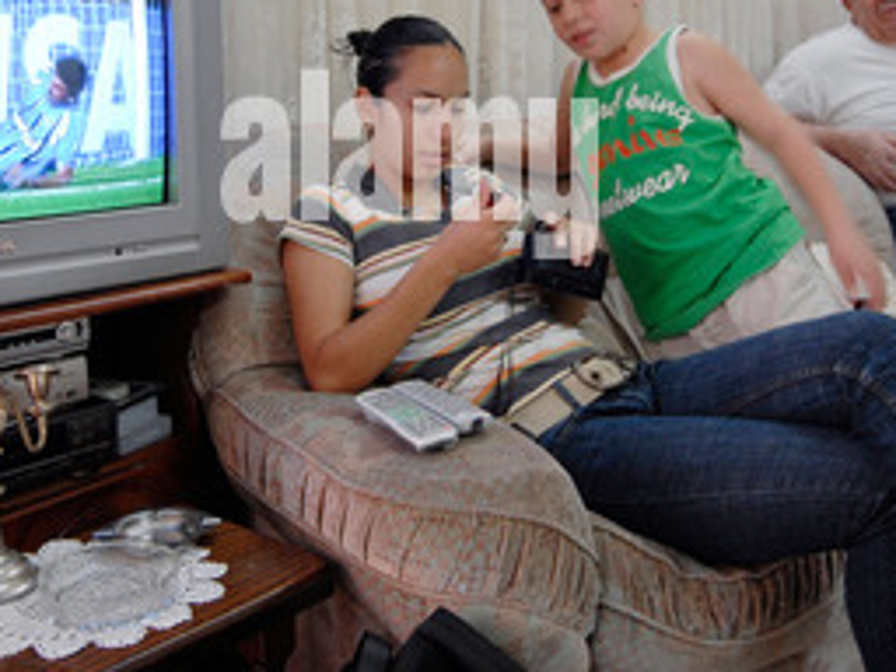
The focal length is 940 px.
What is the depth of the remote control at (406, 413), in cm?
113.1
